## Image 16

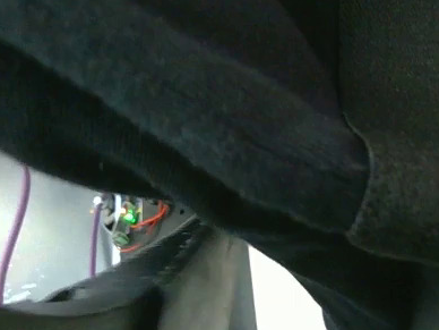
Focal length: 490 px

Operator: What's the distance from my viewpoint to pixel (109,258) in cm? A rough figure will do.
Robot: 57
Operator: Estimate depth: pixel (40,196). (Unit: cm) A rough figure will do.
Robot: 69
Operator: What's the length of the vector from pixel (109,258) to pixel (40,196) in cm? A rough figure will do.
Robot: 17
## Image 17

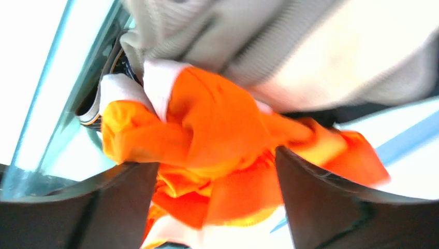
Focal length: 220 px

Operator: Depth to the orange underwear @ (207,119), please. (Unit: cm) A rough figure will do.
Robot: 10
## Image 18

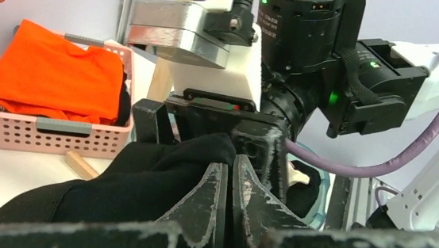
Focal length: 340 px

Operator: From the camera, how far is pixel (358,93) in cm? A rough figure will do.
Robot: 25
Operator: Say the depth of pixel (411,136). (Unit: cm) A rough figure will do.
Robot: 79
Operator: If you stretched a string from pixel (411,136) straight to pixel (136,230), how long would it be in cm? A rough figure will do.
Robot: 88
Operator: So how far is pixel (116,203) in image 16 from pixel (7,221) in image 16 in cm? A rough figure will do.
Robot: 20
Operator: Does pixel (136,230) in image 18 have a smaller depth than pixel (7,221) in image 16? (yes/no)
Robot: yes
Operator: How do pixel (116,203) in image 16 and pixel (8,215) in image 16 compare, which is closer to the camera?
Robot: pixel (116,203) in image 16
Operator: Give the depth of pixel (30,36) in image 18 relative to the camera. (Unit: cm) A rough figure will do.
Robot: 62
